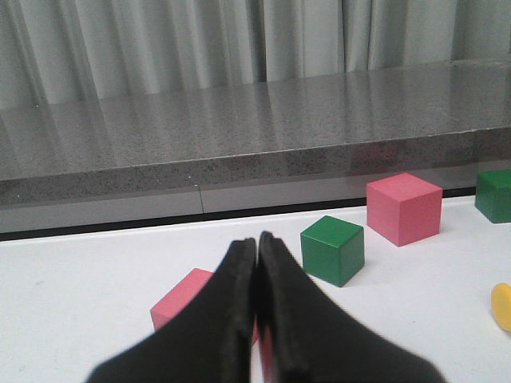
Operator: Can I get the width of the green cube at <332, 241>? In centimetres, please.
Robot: Approx. 7.3 centimetres.
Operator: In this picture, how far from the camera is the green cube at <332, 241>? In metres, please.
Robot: Approx. 0.397 metres.
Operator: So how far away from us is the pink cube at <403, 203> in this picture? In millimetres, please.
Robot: Approx. 440 millimetres.
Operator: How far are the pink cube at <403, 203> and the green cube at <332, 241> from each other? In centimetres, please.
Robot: Approx. 10.4 centimetres.
